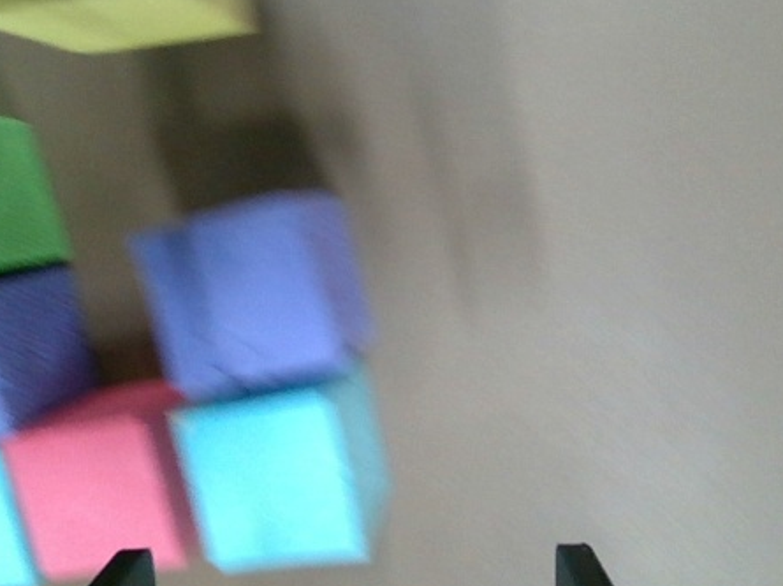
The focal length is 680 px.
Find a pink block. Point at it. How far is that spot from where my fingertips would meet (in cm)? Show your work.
Where the fingertips would meet: at (357, 553), depth ≈ 16.4 cm
Pink block: at (94, 468), depth ≈ 25.0 cm
Forward = object depth - fingertip depth = 25.0 - 16.4 = 8.6 cm
Right of the fingertips ≈ -10.3 cm
Down from the fingertips ≈ 0.1 cm
Straight-line distance = √(forward² + right² + down²) = √(8.6² + (-10.3)² + 0.1²) = 13.4 cm
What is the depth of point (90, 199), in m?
0.296
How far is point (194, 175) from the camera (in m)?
0.288
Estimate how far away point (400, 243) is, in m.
0.282
